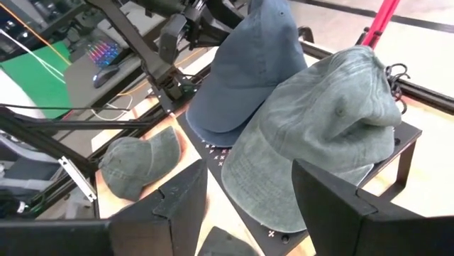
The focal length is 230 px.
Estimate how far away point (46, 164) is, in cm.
152.1
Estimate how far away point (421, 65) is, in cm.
145.2
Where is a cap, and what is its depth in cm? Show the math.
Position in the image: (325, 119)
Edge pixels: (236, 203), (385, 79)
Size in pixels = √((385 - 236)² + (203 - 79)²) = 194 px
Real size ≈ 19.2 cm
Distance = focal length · real size / size in pixels = 230 · 19.2 / 194 = 22.8 cm
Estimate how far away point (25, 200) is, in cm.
73.6
